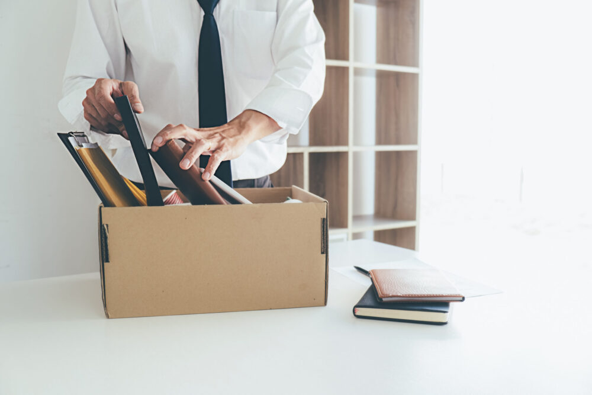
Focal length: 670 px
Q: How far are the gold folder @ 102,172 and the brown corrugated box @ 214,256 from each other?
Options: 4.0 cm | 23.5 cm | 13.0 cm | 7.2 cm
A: 23.5 cm
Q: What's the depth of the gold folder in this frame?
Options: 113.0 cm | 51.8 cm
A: 113.0 cm
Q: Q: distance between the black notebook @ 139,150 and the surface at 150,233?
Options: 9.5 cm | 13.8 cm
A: 13.8 cm
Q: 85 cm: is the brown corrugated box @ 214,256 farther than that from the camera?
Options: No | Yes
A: Yes
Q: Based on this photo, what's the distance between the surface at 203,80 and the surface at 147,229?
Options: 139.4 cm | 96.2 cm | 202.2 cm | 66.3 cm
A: 66.3 cm
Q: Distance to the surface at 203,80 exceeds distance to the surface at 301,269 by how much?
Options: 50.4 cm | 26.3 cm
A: 50.4 cm
